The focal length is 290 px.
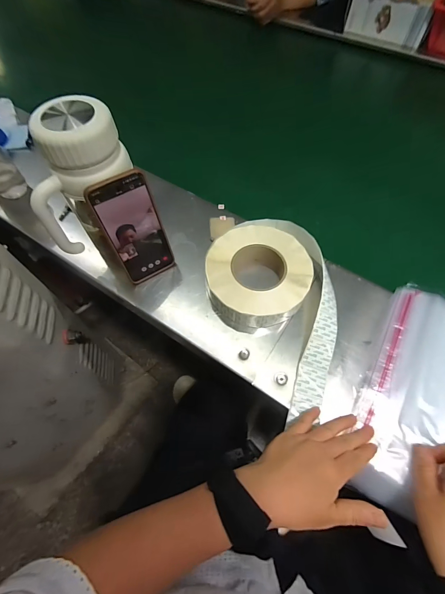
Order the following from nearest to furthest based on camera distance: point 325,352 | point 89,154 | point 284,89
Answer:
point 89,154
point 325,352
point 284,89

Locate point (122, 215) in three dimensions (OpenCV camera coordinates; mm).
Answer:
(-130, -105, 374)

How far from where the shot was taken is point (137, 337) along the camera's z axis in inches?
48.38

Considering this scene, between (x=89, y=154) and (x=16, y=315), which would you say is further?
(x=16, y=315)

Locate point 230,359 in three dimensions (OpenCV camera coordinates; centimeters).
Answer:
(1.1, 8.6, 40.1)

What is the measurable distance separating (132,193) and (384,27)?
38.33 inches

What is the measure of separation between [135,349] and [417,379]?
995 millimetres

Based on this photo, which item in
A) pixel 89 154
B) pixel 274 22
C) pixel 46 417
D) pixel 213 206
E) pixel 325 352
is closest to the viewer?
pixel 89 154

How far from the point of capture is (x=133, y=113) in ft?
2.371

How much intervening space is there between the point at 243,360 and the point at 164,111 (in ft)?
2.306

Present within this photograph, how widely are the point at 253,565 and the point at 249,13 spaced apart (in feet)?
4.344

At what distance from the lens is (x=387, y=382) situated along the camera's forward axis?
37.4 centimetres

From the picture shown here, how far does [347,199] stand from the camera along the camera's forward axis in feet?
2.710

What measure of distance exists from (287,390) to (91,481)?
90.6 cm

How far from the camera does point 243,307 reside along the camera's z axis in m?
0.394

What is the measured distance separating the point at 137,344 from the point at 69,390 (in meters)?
0.480

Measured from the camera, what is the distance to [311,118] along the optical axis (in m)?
0.819

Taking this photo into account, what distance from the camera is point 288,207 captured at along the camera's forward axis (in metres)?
0.869

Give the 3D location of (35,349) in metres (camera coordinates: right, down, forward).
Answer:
(-0.360, 0.101, 0.556)

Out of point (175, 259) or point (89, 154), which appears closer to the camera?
point (89, 154)

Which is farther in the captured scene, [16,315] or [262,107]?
[262,107]

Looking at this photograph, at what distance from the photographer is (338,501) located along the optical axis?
0.274 m

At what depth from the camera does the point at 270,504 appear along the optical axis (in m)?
0.255
